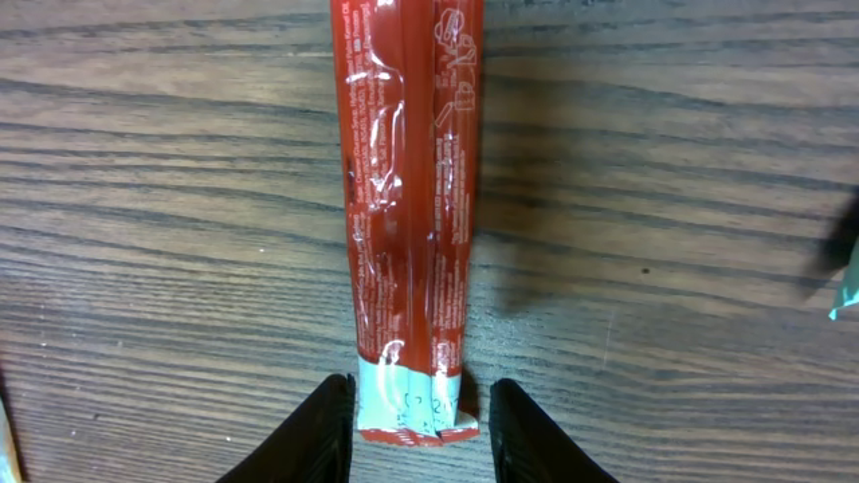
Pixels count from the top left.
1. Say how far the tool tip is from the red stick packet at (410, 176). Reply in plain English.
roughly 4.8cm
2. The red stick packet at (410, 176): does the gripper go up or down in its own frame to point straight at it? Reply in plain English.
The gripper should go up.
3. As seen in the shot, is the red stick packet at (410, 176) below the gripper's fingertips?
No.
